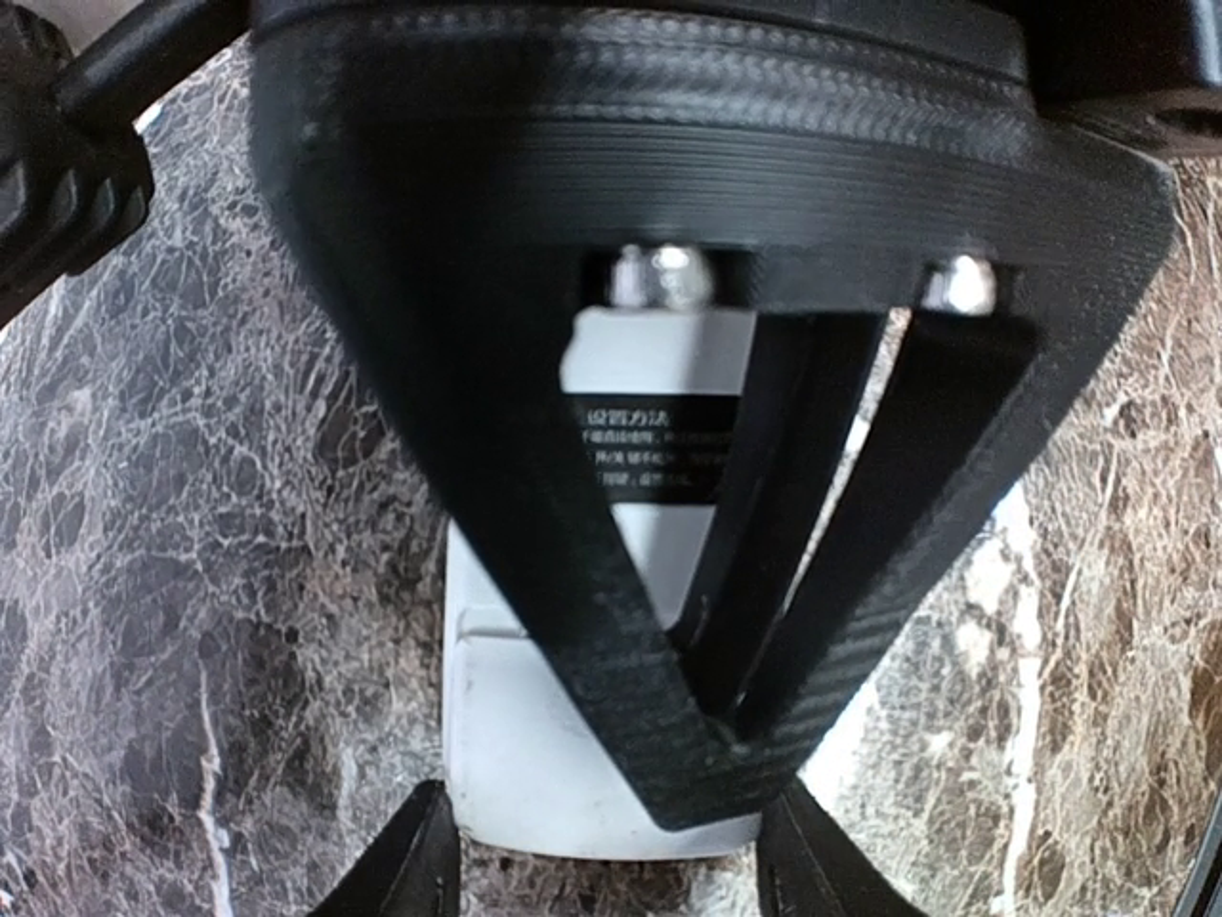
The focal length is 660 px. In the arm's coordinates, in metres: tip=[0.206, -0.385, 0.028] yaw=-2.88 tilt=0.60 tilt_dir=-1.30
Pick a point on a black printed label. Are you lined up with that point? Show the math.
Black printed label: at (659, 447)
Going straight down, the gripper lands at: (610, 808)
Offset right in the image ≈ 0.009 m
Offset up in the image ≈ 0.056 m
Image right, in the arm's axes = (cos(yaw), sin(yaw)) = (cos(-2.88), sin(-2.88)) = (-0.966, -0.259)
Image up, in the arm's axes = (-sin(yaw), cos(yaw)) = (0.259, -0.966)
Move = offset right × image right + offset up × image up = 0.009 × (-0.966, -0.259) + 0.056 × (0.259, -0.966) = (0.006, -0.056) m
Target = tip + move = (0.206, -0.385) + (0.006, -0.056) = (0.212, -0.441) m
Distance to move = √(0.006² + (-0.056)²) = 0.056 m
Lined up (within 0.02 m)? 0.056 ≥ 0.02, so no
